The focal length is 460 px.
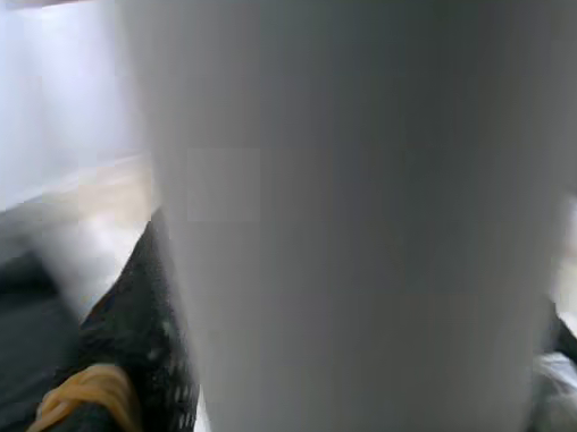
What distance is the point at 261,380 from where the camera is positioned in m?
0.07

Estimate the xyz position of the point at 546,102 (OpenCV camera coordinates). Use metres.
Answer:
(0.027, -0.012, 0.049)

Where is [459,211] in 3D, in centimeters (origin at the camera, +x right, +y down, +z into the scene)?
(1.9, -0.1, 5.3)

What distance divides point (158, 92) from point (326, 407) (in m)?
0.05

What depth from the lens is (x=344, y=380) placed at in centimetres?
6.5

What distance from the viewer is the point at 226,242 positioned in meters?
0.06

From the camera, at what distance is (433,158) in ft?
0.16

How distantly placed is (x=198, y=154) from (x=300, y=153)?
0.01m

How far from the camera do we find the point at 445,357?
64 millimetres

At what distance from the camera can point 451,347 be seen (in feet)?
0.21

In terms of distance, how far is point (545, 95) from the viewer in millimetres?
49

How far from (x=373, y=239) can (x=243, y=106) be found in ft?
0.07

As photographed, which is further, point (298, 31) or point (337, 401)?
point (337, 401)

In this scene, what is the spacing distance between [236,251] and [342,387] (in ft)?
0.08

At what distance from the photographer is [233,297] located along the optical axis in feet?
0.21

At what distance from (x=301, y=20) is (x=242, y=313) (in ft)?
0.13

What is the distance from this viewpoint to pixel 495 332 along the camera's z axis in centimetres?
6.4

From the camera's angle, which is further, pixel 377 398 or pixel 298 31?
pixel 377 398

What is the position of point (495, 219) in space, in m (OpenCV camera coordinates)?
(0.024, 0.000, 0.055)

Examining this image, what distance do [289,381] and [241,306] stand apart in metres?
0.01
